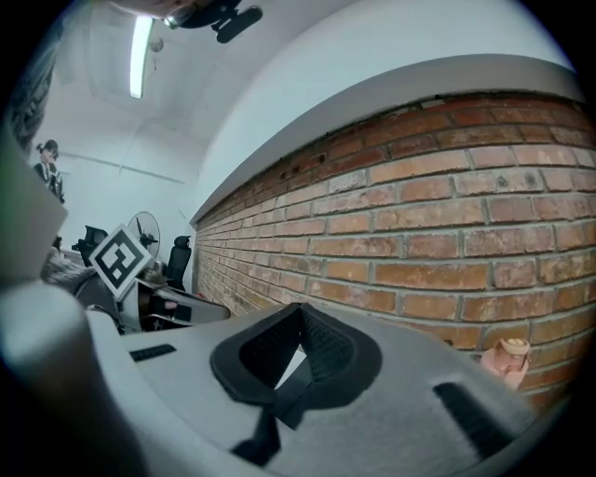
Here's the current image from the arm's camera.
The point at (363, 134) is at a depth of 33 centimetres.
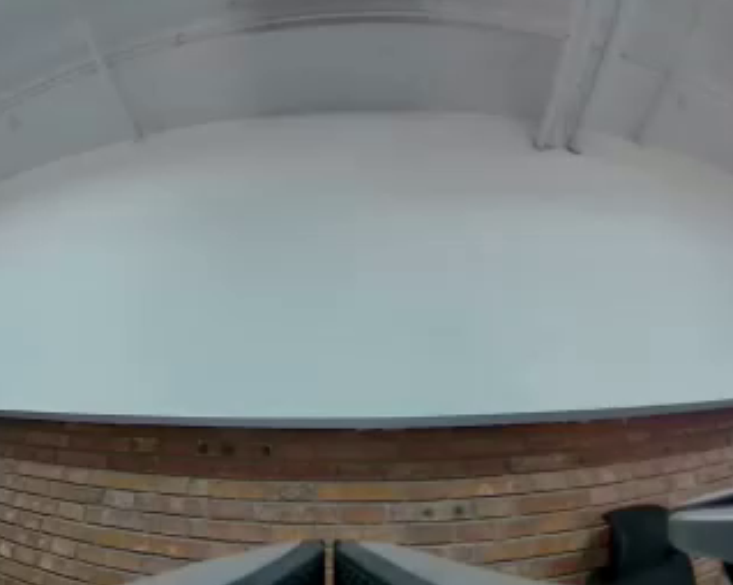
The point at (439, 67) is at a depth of 166 centimetres.
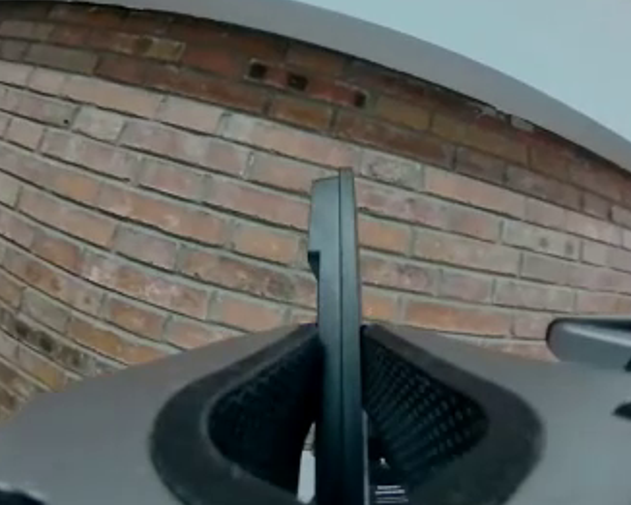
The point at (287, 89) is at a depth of 46 centimetres.
